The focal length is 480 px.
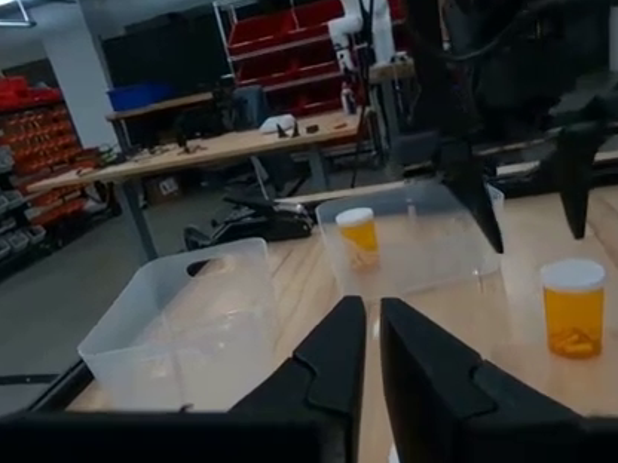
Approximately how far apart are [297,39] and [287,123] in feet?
4.39

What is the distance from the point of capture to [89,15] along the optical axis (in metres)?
5.04

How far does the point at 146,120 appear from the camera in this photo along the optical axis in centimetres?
459.8

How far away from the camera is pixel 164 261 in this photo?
553mm

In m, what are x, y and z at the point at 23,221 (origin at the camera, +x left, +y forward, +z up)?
(2.299, 3.985, 0.077)

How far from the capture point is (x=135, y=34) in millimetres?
4744

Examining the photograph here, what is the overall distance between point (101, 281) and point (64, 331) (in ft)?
2.10

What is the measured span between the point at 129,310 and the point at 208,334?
0.14 meters

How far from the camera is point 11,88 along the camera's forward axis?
3.99 metres

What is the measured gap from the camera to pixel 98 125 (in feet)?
17.08

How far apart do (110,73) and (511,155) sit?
5250mm

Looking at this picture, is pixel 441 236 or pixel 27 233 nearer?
pixel 441 236

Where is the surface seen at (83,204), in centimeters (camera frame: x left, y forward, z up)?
(201.7, 443.2, 24.6)

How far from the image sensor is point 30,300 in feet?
10.81

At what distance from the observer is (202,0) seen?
4.63 metres

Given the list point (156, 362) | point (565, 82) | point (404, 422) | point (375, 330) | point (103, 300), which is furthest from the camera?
point (103, 300)

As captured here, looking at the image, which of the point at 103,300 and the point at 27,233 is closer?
the point at 103,300

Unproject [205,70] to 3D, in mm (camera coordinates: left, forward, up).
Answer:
(970, 4626, 1524)

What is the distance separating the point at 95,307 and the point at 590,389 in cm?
301.3

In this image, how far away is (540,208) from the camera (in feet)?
2.19

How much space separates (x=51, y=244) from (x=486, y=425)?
4.61m

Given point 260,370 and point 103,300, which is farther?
point 103,300

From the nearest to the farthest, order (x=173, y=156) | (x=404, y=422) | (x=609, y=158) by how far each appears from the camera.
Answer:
(x=404, y=422)
(x=609, y=158)
(x=173, y=156)
